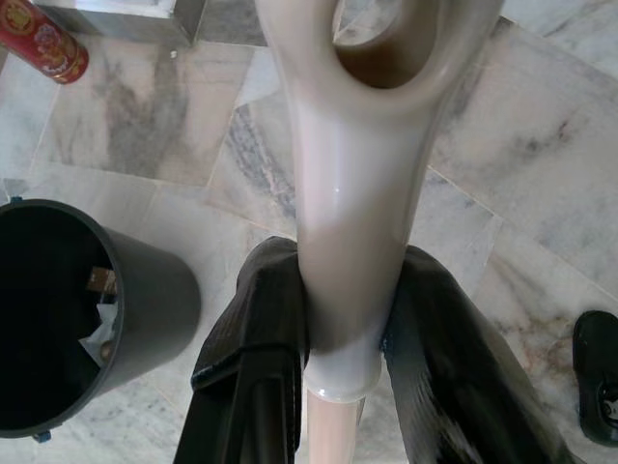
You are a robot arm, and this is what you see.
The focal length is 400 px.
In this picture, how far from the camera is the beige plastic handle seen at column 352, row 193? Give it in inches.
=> ~2.5 inches
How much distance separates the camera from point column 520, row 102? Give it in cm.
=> ~70.5 centimeters
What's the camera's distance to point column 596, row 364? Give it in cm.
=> ~60.1 centimeters
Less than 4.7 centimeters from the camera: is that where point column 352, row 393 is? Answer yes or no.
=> No
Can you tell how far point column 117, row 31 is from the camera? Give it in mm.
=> ~860 millimeters
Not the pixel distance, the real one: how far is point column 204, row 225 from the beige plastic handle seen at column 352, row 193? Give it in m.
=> ~0.744 meters
